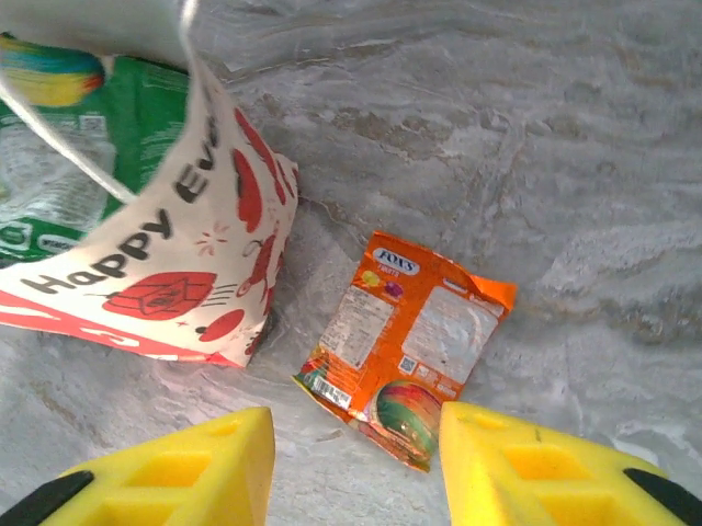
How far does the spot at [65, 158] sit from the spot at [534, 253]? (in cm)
34.2
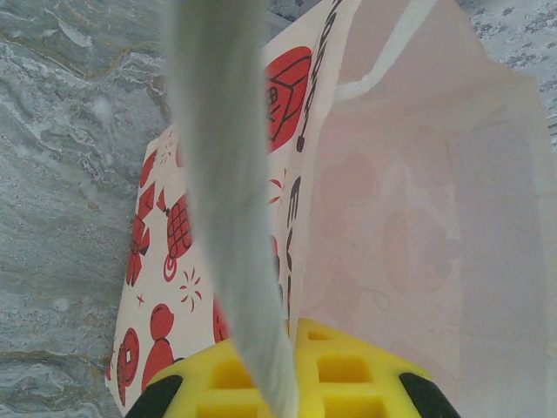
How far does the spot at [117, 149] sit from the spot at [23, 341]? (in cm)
16.9
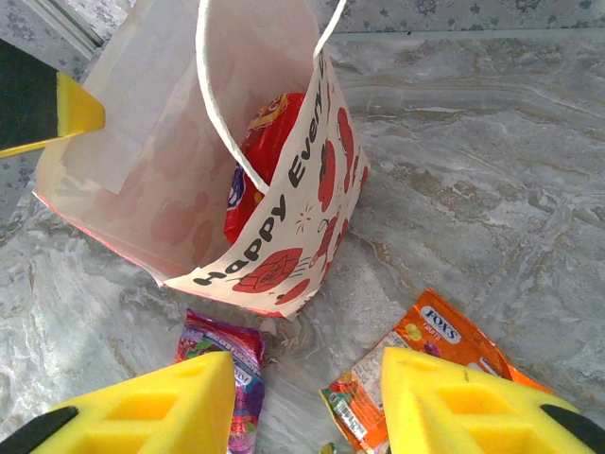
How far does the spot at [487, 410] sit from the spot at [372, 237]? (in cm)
35.3
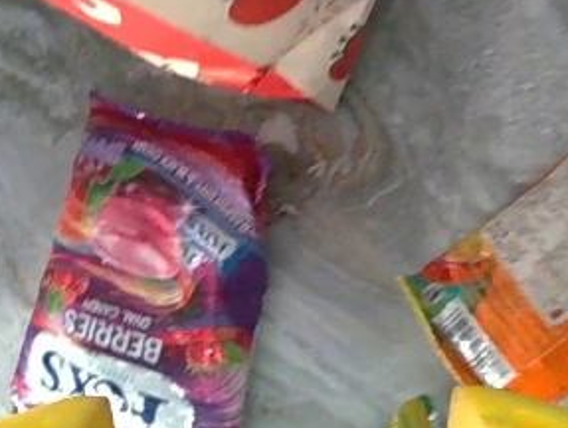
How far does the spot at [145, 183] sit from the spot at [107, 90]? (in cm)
8.2
